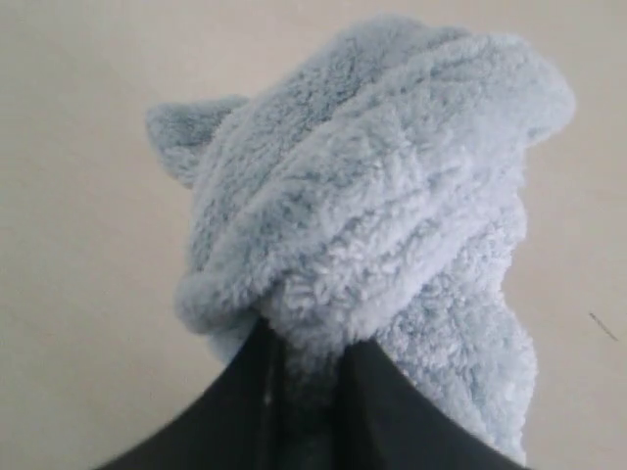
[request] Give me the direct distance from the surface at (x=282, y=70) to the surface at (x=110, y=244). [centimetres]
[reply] They're about 12.3 centimeters apart.
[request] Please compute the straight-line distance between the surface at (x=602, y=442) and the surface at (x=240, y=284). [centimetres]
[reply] Roughly 20.4 centimeters.
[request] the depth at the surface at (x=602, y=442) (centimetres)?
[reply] Approximately 21.2 centimeters.
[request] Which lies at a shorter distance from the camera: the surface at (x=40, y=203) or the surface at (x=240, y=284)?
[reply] Looks like the surface at (x=240, y=284).
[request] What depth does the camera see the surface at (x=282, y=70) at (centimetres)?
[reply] Looks like 25.7 centimeters.
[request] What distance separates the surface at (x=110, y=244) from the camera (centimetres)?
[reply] It's 22.5 centimeters away.
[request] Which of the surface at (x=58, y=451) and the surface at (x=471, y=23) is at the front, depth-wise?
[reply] The surface at (x=58, y=451) is closest.
